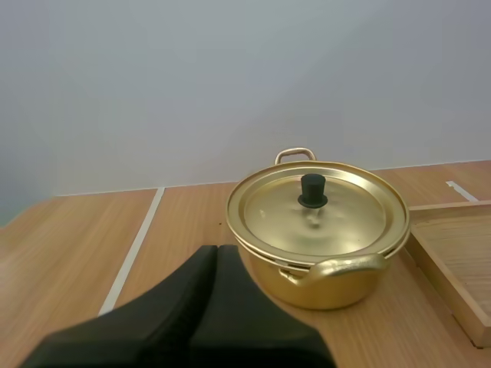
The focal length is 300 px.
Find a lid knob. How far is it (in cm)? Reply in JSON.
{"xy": [312, 198], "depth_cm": 27.4}
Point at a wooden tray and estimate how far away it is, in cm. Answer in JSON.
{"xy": [449, 244], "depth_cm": 31.4}
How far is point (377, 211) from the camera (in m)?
0.28
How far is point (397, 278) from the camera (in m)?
0.29
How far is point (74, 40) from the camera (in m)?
0.39
